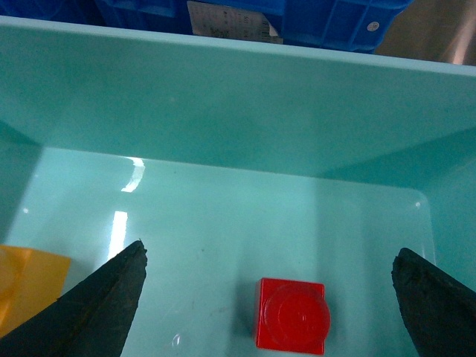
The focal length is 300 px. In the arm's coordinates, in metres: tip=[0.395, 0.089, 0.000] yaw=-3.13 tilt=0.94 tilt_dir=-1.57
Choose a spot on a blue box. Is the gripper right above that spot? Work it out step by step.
Blue box: pixel (222, 97)
Spot straight below the gripper: (257, 279)
Error right in the picture ~ -0.019 m
Error up in the picture ~ 0.074 m
Picture right, in the arm's axes = (cos(yaw), sin(yaw)) = (cos(-3.13), sin(-3.13)) = (-1.000, -0.012)
Picture up, in the arm's axes = (-sin(yaw), cos(yaw)) = (0.012, -1.000)
Move = error right * picture right + error up * picture up = -0.019 * (-1.000, -0.012) + 0.074 * (0.012, -1.000) = (0.020, -0.074) m
Goal = tip + move = (0.395, 0.089) + (0.020, -0.074) = (0.415, 0.015) m
Distance to move = sqrt(0.020**2 + (-0.074)**2) = 0.077 m
Lined up (within 0.02 m)? 0.077 >= 0.02, so no
